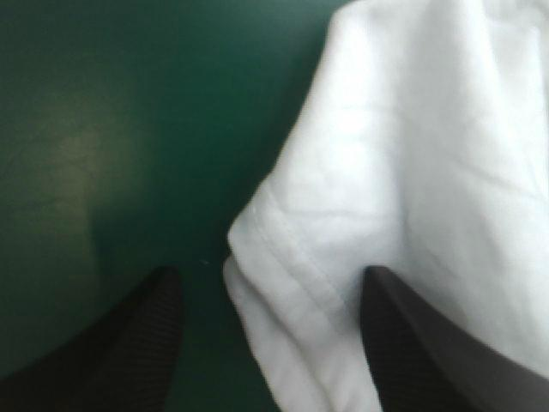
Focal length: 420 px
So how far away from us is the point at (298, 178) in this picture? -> It's roughly 10.8cm from the lens.
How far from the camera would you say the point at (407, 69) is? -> I'd say 10.8cm.
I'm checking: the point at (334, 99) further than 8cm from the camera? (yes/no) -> yes
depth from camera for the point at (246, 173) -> The camera is 11.5cm from the point at (246, 173).
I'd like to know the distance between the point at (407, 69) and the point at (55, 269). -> It comes to 11.0cm.
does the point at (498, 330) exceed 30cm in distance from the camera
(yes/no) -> no
